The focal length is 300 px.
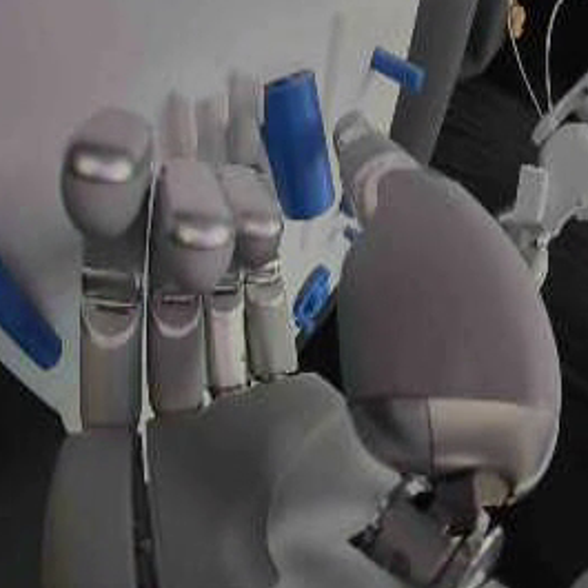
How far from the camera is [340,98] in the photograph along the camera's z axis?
7.77 inches

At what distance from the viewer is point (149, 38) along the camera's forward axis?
85 millimetres

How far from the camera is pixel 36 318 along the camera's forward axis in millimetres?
95

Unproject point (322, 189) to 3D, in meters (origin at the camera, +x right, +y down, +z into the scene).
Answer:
(0.016, -0.045, 0.155)

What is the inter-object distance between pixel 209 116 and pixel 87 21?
6.2 centimetres

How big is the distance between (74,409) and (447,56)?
60.1 centimetres

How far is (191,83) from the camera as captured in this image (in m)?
0.110

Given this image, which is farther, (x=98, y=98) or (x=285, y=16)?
(x=285, y=16)

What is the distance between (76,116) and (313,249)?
0.249m

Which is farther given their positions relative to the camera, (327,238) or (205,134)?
(327,238)

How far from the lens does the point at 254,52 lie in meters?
0.123

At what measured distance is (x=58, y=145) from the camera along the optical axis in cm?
8.2

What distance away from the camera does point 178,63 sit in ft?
0.326

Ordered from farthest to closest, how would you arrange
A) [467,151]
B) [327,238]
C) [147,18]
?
[467,151]
[327,238]
[147,18]

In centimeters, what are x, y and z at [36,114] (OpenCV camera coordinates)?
(-8.8, -4.2, 6.9)

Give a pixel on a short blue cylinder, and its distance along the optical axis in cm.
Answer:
[296,140], 13.6 cm

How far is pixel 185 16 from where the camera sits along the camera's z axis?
89 mm
